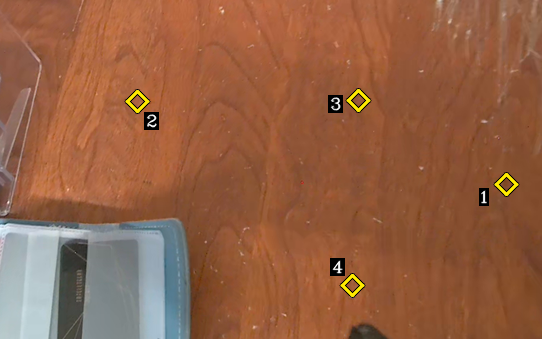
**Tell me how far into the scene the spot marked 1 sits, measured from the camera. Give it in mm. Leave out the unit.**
279

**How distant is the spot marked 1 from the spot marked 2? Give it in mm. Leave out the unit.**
222

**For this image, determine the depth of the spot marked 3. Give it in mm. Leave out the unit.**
277

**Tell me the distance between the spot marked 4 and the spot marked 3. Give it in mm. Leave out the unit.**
104

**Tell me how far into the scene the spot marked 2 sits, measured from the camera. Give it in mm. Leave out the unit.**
254

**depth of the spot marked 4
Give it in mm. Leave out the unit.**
253

